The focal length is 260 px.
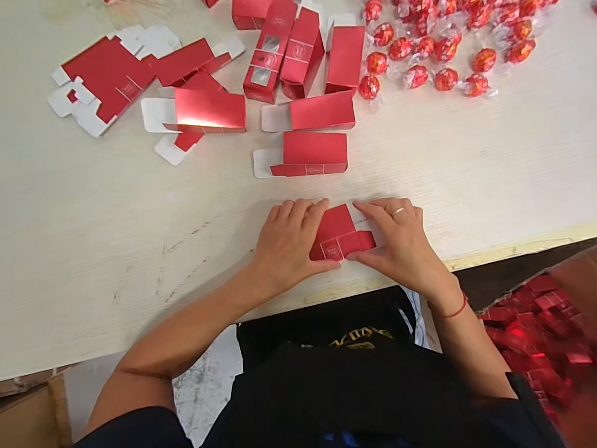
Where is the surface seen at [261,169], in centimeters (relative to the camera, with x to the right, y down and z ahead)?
(-5.7, -8.4, 40.1)

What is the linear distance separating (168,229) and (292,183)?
20.6 centimetres

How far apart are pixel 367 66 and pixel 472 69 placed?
16.7 centimetres

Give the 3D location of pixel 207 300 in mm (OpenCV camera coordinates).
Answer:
(-116, 98, 331)

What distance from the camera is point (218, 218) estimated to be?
15.79 inches

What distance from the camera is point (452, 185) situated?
393 millimetres

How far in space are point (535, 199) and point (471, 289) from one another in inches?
16.30

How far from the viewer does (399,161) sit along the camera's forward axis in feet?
1.297

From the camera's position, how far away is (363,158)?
15.64 inches

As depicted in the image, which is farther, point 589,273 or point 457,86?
point 589,273

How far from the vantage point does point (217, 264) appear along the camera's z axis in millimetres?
394

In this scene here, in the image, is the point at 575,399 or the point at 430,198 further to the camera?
the point at 575,399

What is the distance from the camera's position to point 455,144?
39.9 centimetres

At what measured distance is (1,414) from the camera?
41.43 inches

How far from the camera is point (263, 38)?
0.380m

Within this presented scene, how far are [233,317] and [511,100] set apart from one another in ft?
1.706

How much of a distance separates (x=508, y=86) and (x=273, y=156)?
379mm

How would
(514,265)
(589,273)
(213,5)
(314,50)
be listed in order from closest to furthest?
(314,50)
(213,5)
(514,265)
(589,273)

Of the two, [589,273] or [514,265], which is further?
[589,273]

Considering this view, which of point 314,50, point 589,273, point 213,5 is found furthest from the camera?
point 589,273

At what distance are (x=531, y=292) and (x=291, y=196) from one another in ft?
3.154

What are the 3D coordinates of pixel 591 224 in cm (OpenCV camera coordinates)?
(43.2, 0.0, 38.1)

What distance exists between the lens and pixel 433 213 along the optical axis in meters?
0.386
